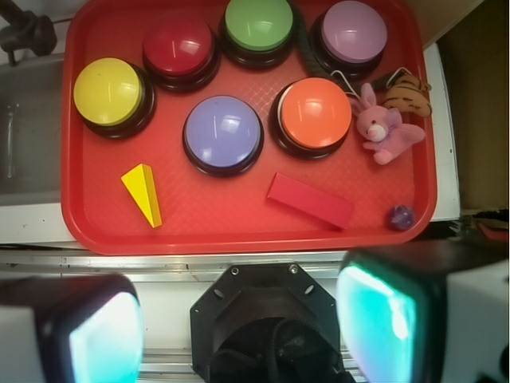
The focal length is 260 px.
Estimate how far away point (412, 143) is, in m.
0.255
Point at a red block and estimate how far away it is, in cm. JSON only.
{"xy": [311, 200], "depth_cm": 26.1}
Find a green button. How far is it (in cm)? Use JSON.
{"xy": [256, 24], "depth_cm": 25.4}
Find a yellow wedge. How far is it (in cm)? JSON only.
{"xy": [144, 194], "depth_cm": 24.7}
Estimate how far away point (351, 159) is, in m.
0.276
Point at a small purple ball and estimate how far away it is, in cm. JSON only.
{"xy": [400, 216], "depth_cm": 25.9}
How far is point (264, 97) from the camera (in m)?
0.276
